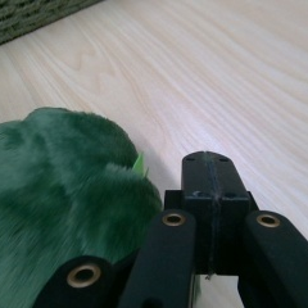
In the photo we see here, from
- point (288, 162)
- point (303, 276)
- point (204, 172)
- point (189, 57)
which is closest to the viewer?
point (303, 276)

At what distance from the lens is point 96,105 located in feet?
0.78

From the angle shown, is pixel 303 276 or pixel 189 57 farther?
pixel 189 57

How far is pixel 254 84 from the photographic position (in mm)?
221

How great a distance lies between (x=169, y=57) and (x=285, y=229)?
0.719ft

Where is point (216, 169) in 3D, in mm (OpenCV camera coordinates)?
(21, 5, 91)

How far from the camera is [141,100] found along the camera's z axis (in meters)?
0.23

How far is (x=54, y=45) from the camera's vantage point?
294mm

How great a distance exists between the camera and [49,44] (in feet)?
0.97

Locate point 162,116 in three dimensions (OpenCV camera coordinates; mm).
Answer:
(7, -30, 219)

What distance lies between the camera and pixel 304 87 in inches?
8.26

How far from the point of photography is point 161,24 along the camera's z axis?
284 mm

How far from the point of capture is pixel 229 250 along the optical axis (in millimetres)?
75

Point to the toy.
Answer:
[27,212]

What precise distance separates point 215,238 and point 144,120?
15.4 centimetres

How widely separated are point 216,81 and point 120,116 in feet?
0.28

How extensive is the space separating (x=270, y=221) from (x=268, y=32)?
238 millimetres

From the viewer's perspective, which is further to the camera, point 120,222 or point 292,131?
point 292,131
